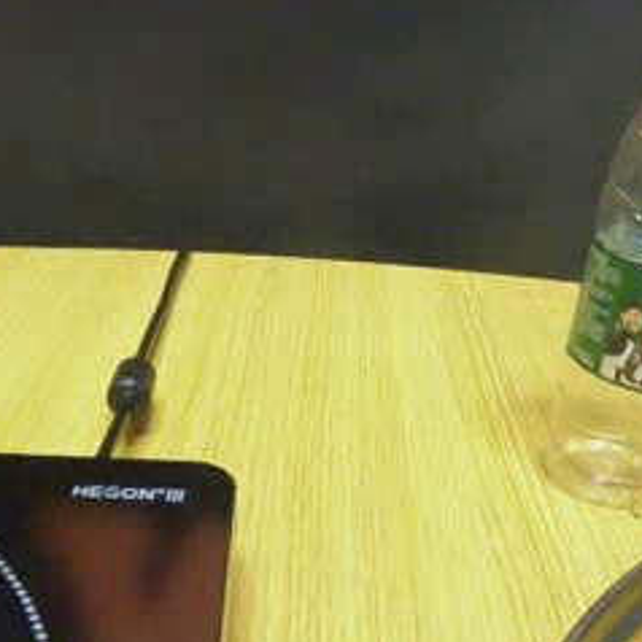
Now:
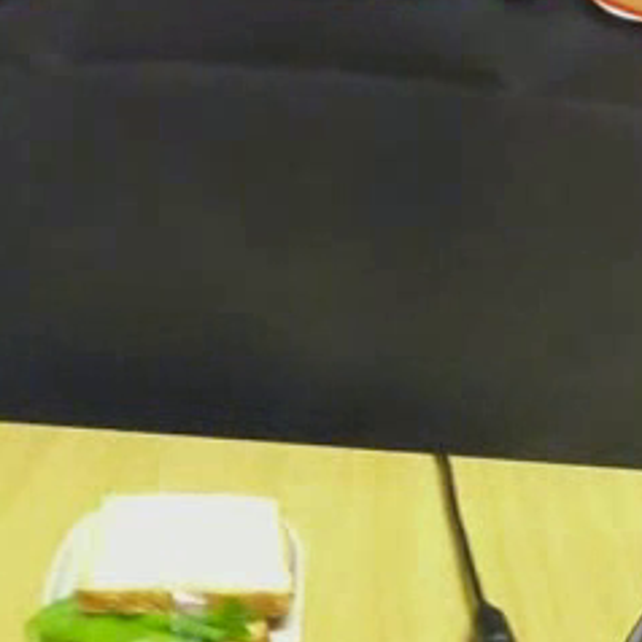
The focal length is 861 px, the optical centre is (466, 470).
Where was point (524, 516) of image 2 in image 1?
[256, 303]
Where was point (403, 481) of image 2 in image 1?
[134, 271]
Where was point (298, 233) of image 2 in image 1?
[54, 44]
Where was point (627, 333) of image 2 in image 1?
[406, 131]
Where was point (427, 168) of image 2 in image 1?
out of view
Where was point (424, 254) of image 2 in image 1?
[180, 56]
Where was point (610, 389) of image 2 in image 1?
[394, 196]
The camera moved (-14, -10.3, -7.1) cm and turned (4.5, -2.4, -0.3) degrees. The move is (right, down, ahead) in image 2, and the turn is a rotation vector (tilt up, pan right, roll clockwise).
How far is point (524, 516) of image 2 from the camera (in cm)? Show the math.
Match in image 1: (256, 303)
Lens distortion: too large to triangulate
Estimated depth ≈ 54.0 cm
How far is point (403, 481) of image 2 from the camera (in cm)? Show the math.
Match in image 1: (134, 271)
Lens distortion: too large to triangulate
Estimated depth ≈ 55.8 cm
